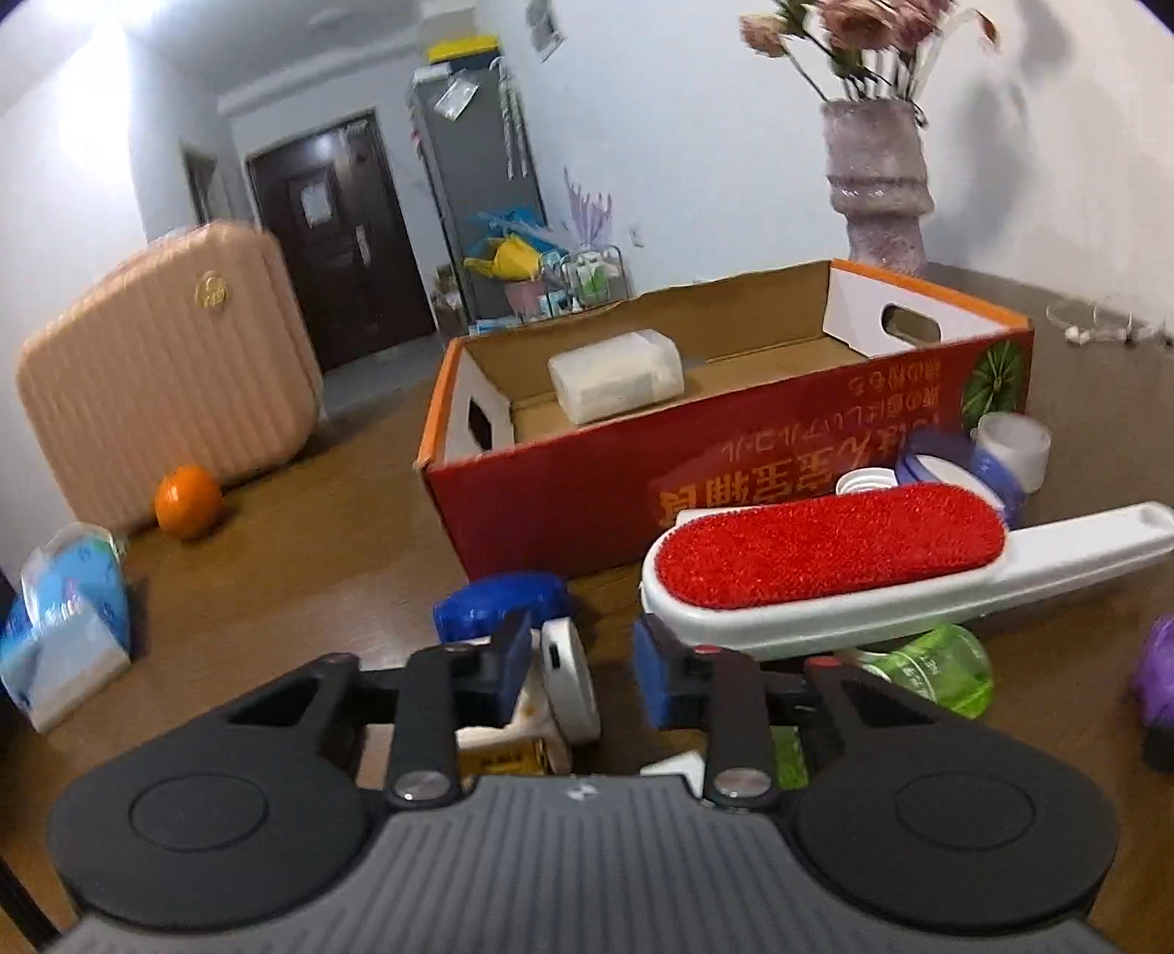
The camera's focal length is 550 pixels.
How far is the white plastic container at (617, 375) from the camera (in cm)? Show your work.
Real span ≈ 9.0 cm
Edge pixels: (557, 394), (680, 357)
Span in pixels = √((680 - 557)² + (394 - 357)²) = 128 px
Depth = focal length × real span / span in pixels = 550 × 9.0 / 128 = 38.7 cm
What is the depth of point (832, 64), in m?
0.430
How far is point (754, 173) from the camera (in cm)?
105.9
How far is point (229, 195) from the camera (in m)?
2.993
